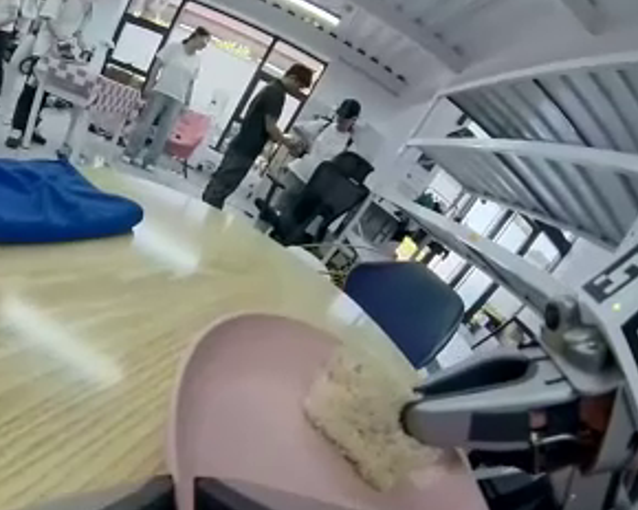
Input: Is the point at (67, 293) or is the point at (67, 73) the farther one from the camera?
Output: The point at (67, 73) is further.
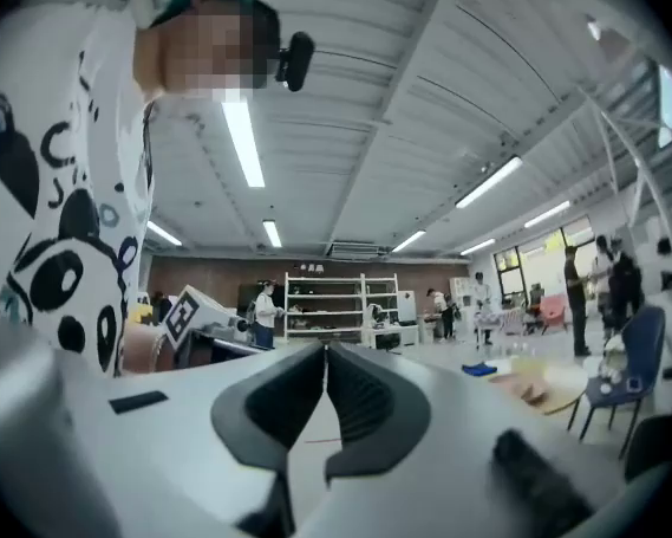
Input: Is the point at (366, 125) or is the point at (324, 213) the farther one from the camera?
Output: The point at (324, 213) is further.
